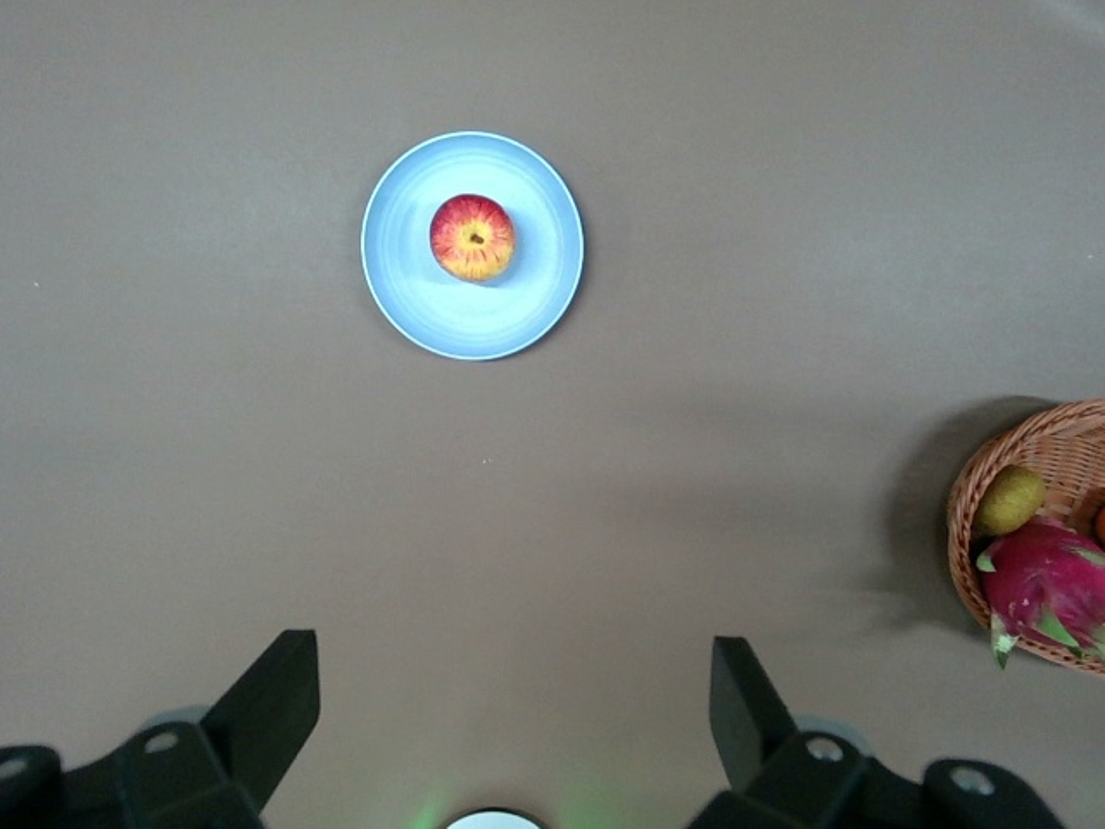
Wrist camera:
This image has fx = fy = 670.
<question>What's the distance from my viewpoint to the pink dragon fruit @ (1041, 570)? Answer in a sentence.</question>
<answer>The pink dragon fruit @ (1041, 570) appears at a camera distance of 56.0 centimetres.</answer>
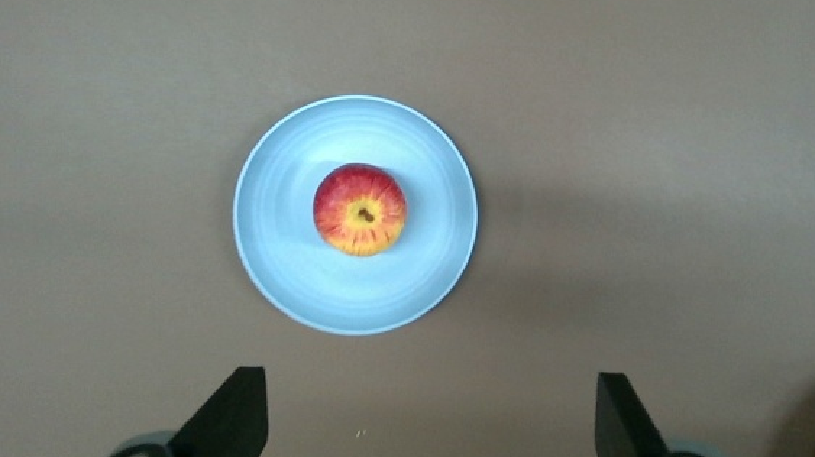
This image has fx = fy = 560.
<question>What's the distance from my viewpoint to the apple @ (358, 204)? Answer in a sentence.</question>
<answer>The apple @ (358, 204) appears at a camera distance of 42.0 centimetres.</answer>
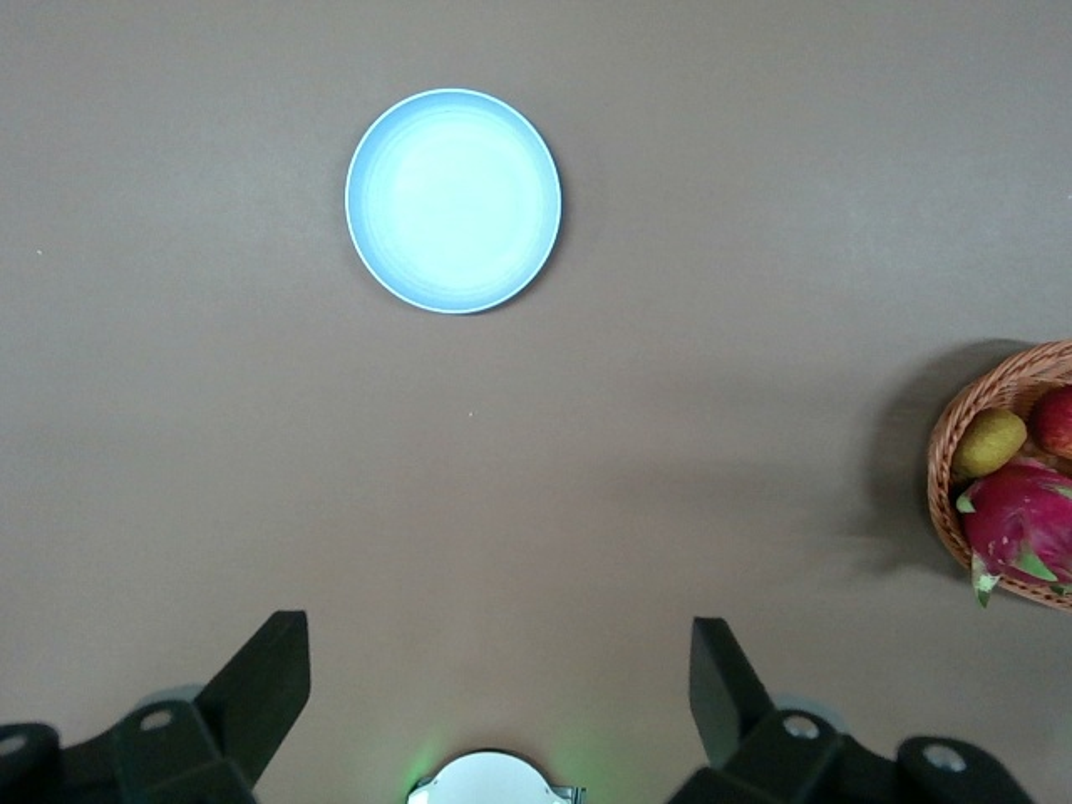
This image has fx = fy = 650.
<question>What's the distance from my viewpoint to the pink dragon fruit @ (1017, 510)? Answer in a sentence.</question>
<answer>The pink dragon fruit @ (1017, 510) appears at a camera distance of 54.8 centimetres.</answer>
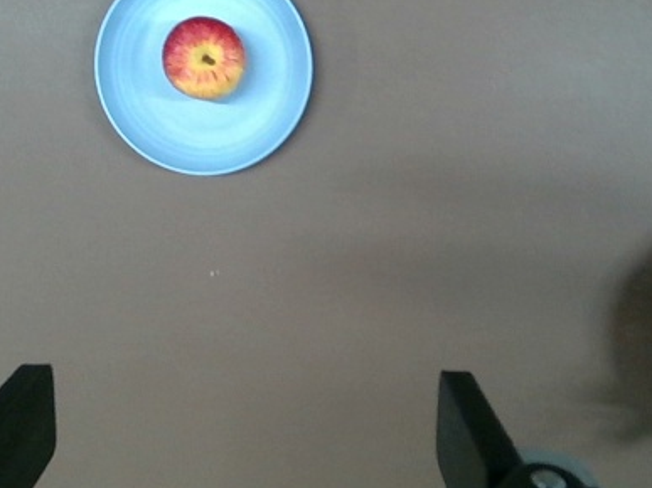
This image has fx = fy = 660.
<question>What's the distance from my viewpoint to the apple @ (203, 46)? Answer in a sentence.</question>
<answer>The apple @ (203, 46) appears at a camera distance of 55.2 centimetres.</answer>
